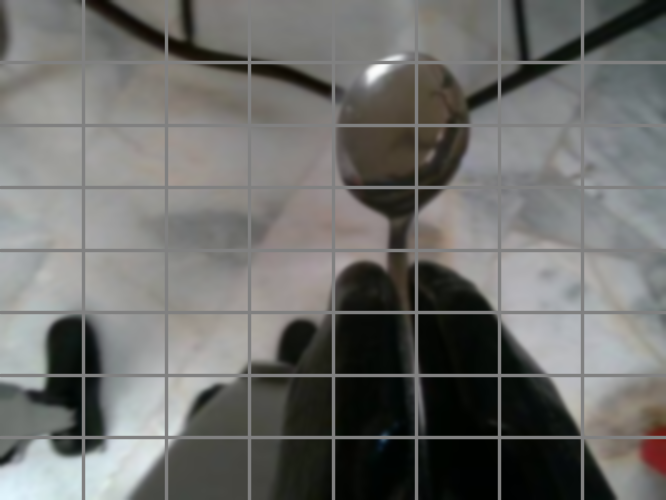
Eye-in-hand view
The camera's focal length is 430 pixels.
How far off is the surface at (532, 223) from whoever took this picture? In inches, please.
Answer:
26.5 inches.
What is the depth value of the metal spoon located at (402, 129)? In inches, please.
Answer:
4.6 inches.
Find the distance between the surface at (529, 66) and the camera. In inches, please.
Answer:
20.1 inches.
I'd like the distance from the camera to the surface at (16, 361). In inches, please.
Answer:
25.1 inches.
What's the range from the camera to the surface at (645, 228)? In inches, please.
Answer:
26.6 inches.
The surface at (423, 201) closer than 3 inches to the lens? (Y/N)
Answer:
N.
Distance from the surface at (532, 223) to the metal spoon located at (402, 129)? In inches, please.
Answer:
24.9 inches.
